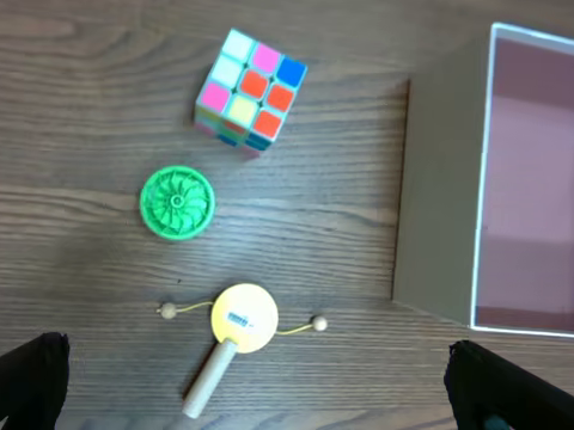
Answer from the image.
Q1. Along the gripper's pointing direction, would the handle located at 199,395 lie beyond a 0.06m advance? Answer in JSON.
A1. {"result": true}

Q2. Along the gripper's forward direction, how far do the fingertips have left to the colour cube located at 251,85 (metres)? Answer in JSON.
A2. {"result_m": 0.186}

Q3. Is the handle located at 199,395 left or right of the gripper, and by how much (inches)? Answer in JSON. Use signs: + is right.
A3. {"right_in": -1.7}

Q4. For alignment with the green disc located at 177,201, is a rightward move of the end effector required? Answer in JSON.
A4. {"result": false}

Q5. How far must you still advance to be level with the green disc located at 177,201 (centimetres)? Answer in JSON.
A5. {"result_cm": 17.2}

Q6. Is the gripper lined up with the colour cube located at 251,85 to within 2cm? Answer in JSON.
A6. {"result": false}

